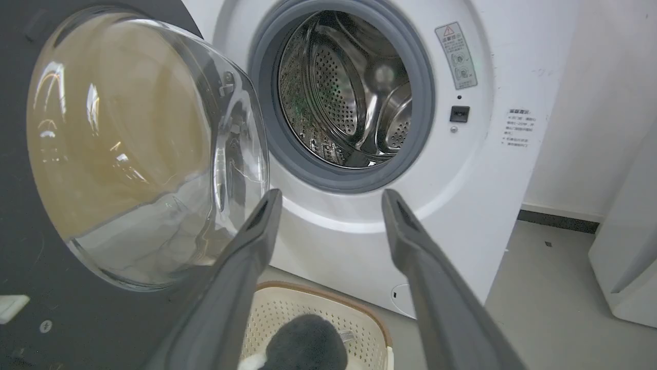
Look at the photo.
<question>How much further from the camera does point x=279, y=44 appear to be than point x=512, y=151? Reply in plain English.</question>
<answer>From the viewpoint, point x=279, y=44 is farther than point x=512, y=151 by approximately 12.2 cm.</answer>
<question>Tell me the distance between the camera and point x=280, y=19. Reply in plain English.</question>
<answer>Point x=280, y=19 appears at a camera distance of 38.6 cm.</answer>
<question>How far off is point x=382, y=138 from whoever took this picture? Reply in plain English.</question>
<answer>Point x=382, y=138 has a depth from the camera of 80.0 cm.</answer>
